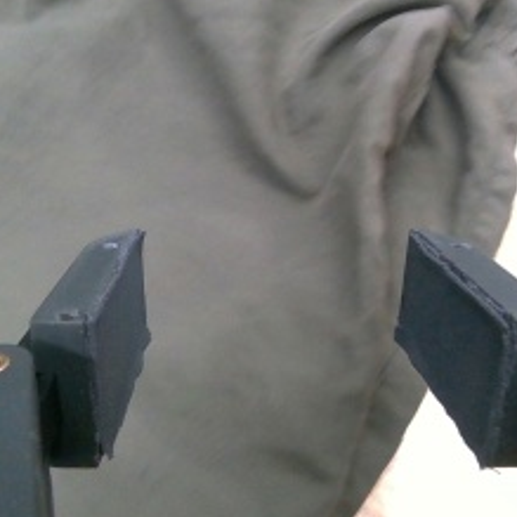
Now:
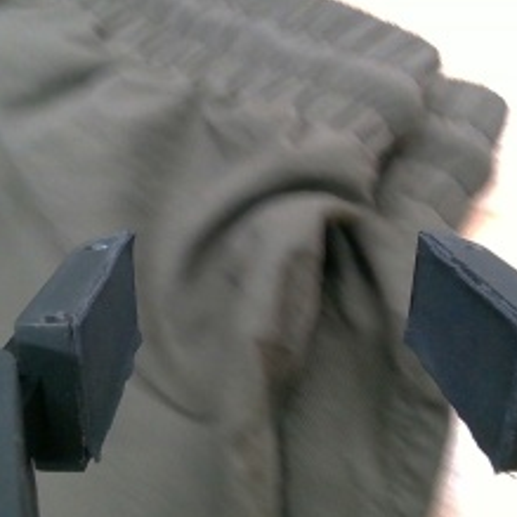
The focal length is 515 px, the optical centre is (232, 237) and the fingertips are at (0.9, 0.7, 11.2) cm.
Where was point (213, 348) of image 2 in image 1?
[324, 138]
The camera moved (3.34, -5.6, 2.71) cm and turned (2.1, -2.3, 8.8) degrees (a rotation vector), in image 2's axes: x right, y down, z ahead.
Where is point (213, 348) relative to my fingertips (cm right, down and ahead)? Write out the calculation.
Same point in image 1: (324, 138)
Lens distortion: small
Corrected for the turn = (324, 138) rotated by (-2.1, 2.3, -8.8) degrees = (330, 142)
Shift in y = 142 - 348 = -206 px
Pixels from centre = 142 - 237 = -95 px
Depth = (focal length * move down - pixels from centre * move ahead) / shift = (515 * (-5.6) - (-95) * 2.71) / (-206) = (-2884 - (-257.45)) / (-206) = -2626.55 / (-206) = 12.8 cm
Right of the camera = (x - centre x) * depth / focal length = (213 - 232) * 12.8 / 515 = -0.5 cm
Down from the camera = (y - centre y) * depth / focal length = (348 - 237) * 12.8 / 515 = 2.8 cm
From the fingertips = (right, down, depth) - fingertips = (-0.5, 2.8, 12.8) - (0.9, 0.7, 11.2) = (-1.4, 2.1, 1.6) cm
If I closed now, would that point be between the fingertips? no
